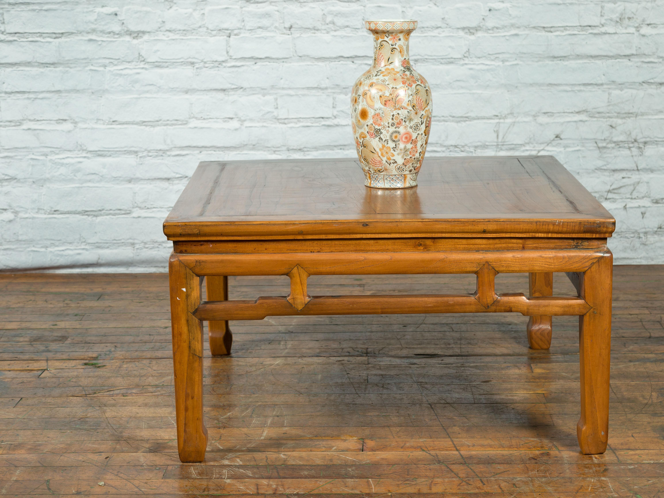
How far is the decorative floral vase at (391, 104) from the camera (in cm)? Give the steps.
Edges: (392, 19), (391, 188)
Physical size ≈ 34.3 cm
Size in pixels = √((392 - 391)² + (188 - 19)²) = 169 px
Focal length ≈ 1820 px
Depth = focal length · physical size / size in pixels = 1820 · 34.3 / 169 = 369.4 cm
